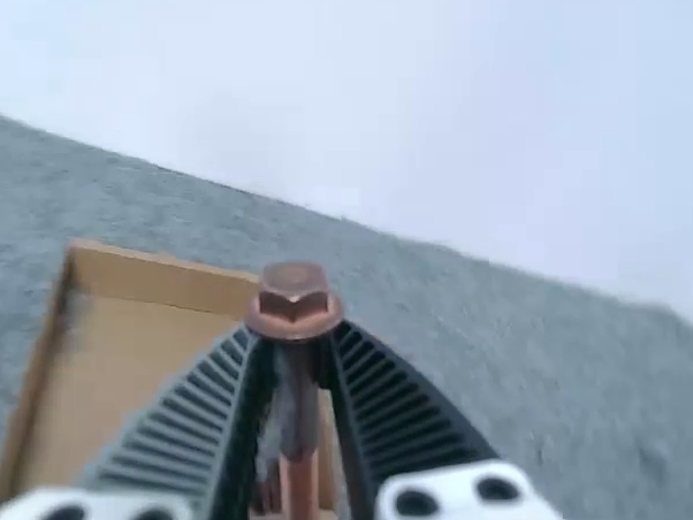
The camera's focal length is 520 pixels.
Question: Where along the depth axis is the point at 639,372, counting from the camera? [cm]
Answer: 55.7 cm

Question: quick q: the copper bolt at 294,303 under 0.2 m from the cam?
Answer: Yes

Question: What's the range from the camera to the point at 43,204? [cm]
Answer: 34.8 cm

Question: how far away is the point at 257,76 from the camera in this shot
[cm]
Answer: 37.9 cm

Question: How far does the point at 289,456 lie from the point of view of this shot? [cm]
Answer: 12.8 cm

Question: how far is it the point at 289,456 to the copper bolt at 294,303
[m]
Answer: 0.045 m

